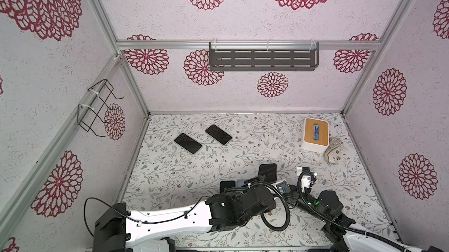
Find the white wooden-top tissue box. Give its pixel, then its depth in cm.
(315, 133), 110.7 cm
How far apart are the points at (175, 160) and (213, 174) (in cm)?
20.4
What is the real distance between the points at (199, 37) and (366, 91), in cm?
88.9
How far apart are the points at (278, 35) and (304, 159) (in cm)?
59.6
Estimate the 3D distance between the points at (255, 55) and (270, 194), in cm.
64.9
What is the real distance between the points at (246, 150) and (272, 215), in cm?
34.2
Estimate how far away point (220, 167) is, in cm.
100.8
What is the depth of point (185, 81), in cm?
111.3
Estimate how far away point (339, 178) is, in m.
0.974
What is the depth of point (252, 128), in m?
1.167
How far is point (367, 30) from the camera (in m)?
0.918
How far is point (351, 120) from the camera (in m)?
1.242
